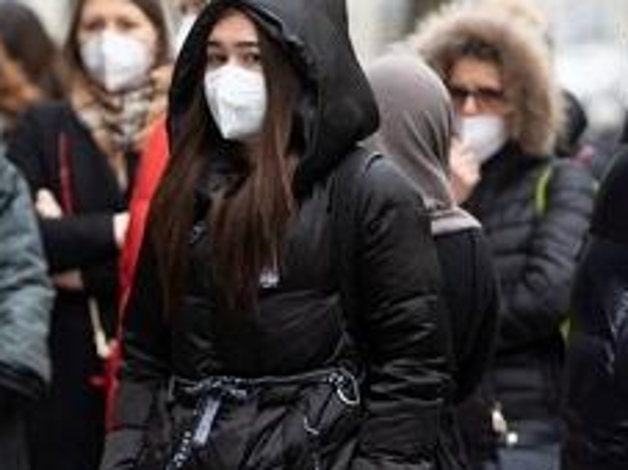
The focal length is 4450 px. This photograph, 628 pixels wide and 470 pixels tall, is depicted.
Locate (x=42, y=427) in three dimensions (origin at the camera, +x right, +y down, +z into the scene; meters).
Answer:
(-0.64, 0.45, 10.49)

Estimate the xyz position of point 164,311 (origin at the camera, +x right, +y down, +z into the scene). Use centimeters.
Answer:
(-25, 13, 745)

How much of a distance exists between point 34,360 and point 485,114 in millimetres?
1321

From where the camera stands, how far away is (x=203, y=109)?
7436 millimetres

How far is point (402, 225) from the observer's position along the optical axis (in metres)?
7.34

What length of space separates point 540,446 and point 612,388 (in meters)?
2.07

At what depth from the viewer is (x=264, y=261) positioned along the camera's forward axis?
7.28 meters

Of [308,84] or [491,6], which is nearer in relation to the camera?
[308,84]

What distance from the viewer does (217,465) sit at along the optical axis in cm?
722

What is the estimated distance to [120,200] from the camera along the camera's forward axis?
34.7 feet

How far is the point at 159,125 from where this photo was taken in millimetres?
9416

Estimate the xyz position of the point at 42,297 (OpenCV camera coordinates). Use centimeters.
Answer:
(-57, 13, 928)

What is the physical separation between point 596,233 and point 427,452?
467 millimetres

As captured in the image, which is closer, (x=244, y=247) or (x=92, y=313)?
(x=244, y=247)

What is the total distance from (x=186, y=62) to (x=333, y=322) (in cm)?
53

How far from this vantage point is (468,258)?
27.0 feet

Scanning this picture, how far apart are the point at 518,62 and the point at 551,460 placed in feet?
3.27

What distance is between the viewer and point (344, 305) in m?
7.34

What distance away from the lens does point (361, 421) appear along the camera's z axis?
728 centimetres

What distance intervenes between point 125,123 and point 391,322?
3355 millimetres

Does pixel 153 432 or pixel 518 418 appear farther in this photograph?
pixel 518 418
